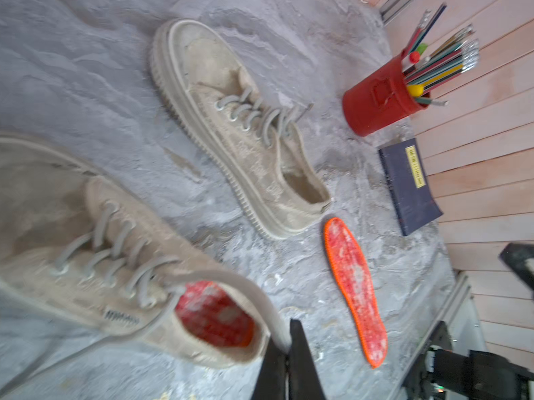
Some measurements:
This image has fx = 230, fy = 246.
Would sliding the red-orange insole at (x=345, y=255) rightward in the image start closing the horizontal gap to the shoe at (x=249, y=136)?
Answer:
no
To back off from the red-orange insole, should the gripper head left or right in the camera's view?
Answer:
left
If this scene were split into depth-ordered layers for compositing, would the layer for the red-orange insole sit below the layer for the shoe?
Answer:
yes
